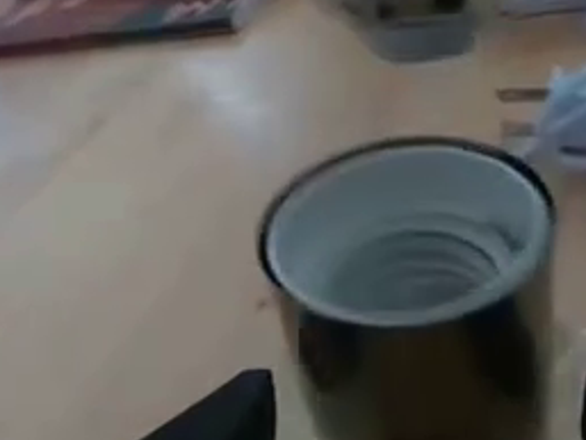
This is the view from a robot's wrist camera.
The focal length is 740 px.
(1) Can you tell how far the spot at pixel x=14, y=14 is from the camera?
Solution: 0.440 metres.
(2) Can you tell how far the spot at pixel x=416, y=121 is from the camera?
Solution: 0.276 metres.
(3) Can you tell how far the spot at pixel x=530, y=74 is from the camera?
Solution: 0.288 metres.
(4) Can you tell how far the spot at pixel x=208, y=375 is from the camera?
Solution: 0.197 metres.
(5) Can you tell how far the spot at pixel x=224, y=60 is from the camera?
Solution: 0.351 metres.
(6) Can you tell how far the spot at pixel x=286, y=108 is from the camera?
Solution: 0.304 metres.
